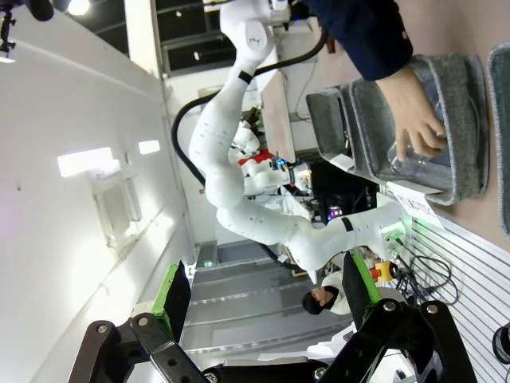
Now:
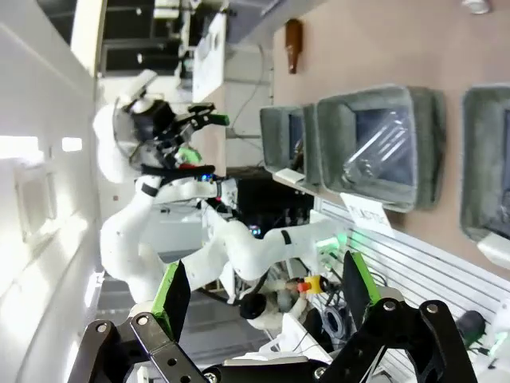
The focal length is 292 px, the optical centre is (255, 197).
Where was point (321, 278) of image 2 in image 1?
[391, 265]
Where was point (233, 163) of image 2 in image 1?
[302, 146]
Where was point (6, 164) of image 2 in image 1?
[82, 178]
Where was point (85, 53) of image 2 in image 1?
[146, 59]
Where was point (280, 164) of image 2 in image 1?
[336, 149]
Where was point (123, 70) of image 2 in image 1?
[187, 68]
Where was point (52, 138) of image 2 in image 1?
[127, 144]
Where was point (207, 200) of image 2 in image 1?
[285, 186]
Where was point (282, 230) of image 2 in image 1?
[343, 218]
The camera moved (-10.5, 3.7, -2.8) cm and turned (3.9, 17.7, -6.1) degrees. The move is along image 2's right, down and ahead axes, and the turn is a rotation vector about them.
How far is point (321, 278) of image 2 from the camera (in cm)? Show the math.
In image 1: (391, 265)
Lens distortion: too large to triangulate
Depth by eye ≈ 107.1 cm
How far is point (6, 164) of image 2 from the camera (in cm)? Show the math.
In image 1: (82, 178)
Lens distortion: too large to triangulate
Depth by eye ≈ 169.4 cm
